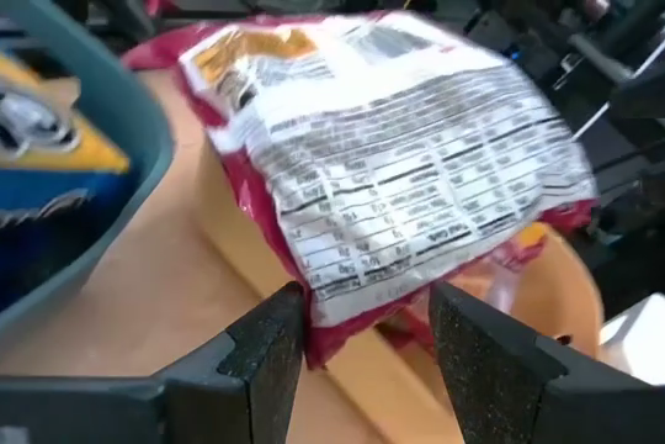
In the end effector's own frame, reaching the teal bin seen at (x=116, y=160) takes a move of 0.066 m to the left, 0.036 m up and 0.007 m forward.
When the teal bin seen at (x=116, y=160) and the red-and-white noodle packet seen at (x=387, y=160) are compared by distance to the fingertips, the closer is the red-and-white noodle packet.
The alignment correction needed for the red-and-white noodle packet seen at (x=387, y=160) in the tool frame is 0.007 m to the right and 0.033 m up.
